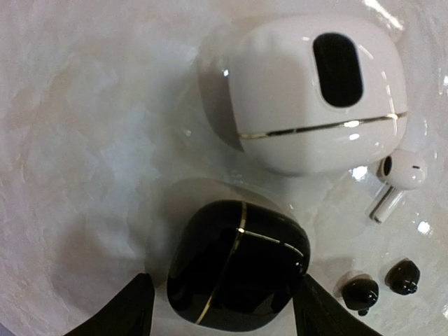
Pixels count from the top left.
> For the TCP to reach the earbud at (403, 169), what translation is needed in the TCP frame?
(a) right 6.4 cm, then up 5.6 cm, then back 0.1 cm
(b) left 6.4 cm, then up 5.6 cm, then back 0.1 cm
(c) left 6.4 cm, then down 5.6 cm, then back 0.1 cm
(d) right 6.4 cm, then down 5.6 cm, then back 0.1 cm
a
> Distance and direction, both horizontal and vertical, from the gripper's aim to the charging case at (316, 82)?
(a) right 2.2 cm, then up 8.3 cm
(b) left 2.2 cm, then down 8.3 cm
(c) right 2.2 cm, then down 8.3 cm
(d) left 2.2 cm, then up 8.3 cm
a
